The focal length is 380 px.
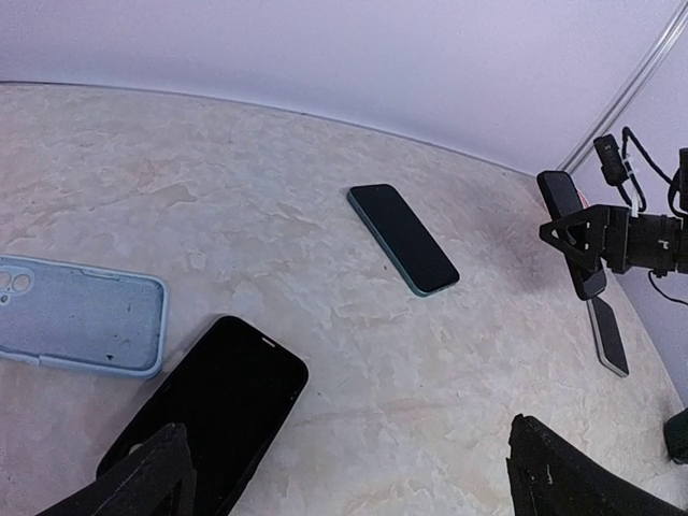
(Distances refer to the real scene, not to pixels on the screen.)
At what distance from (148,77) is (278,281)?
0.348 m

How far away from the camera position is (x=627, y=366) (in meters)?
0.434

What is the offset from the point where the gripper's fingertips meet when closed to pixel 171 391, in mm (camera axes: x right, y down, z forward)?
(-109, 32, 116)

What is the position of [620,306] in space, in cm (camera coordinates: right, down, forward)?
(50.4, 8.8, 56.4)

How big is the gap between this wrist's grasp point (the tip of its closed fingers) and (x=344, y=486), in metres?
0.159

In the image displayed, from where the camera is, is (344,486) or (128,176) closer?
(344,486)

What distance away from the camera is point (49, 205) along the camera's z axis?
25.4cm

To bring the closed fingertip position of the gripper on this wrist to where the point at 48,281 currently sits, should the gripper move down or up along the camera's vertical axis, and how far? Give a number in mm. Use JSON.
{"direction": "up", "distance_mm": 35}

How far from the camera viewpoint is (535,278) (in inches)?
18.97

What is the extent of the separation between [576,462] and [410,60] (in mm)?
565

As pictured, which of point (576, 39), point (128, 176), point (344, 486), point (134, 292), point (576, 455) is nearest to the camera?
point (576, 455)

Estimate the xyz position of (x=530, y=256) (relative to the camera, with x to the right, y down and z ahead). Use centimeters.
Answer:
(27.3, -0.3, 51.6)

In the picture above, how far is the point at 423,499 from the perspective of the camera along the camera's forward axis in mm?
231

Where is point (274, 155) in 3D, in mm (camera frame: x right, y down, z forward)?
(-80, -118, 418)

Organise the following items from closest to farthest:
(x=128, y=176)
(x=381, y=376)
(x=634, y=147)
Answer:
1. (x=381, y=376)
2. (x=128, y=176)
3. (x=634, y=147)

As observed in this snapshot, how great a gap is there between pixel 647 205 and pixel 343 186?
0.682m

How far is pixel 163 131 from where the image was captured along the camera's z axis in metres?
0.370

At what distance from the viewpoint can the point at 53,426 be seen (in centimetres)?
16.5

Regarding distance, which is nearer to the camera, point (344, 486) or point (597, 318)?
point (344, 486)

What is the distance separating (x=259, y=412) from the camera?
0.227 m

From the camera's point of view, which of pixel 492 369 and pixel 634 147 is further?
pixel 634 147

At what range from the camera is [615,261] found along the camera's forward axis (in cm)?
30.4

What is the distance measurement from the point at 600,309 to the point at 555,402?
0.815ft

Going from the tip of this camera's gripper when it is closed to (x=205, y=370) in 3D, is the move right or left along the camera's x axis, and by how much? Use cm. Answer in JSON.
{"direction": "left", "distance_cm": 9.2}

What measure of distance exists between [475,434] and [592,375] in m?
0.238

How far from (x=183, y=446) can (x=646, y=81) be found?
994 mm

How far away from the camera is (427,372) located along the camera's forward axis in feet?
1.012
